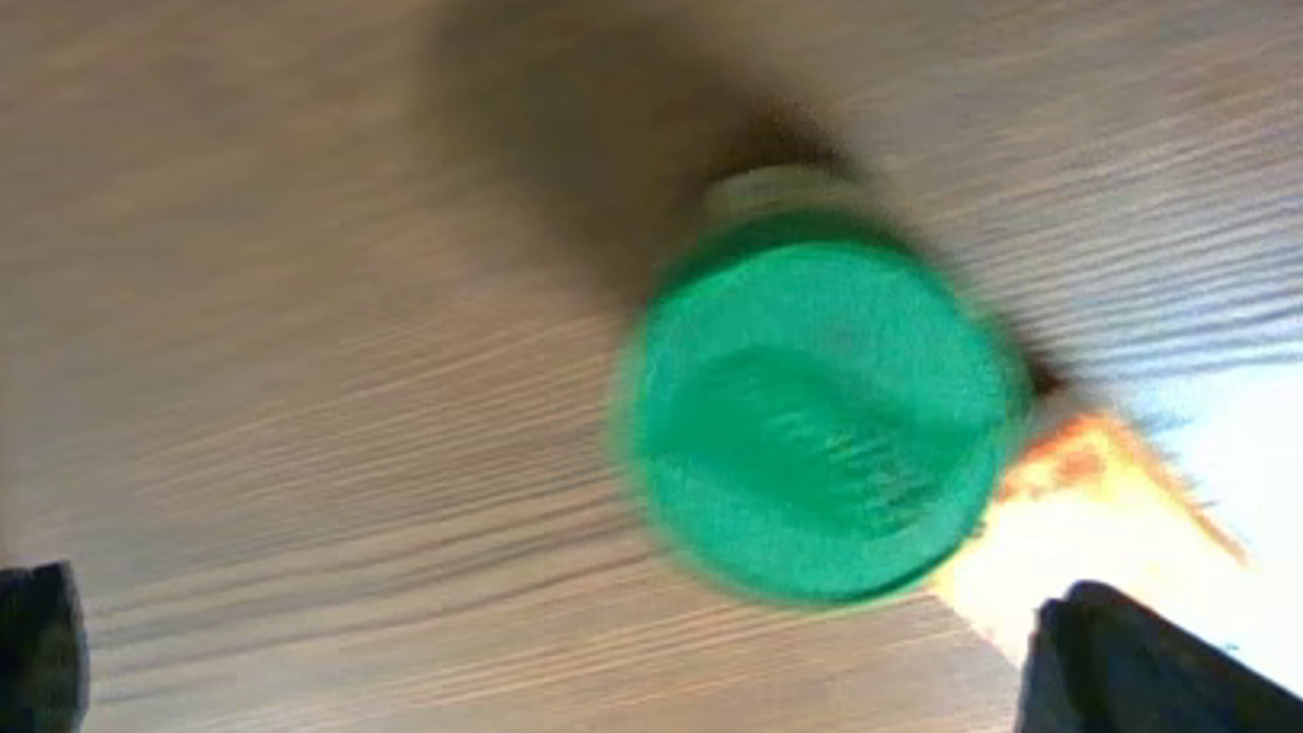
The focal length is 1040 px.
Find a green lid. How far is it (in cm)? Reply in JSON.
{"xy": [824, 388], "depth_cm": 17.4}
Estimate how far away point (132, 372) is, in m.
0.295
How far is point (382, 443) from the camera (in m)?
0.284
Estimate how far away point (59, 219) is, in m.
0.288
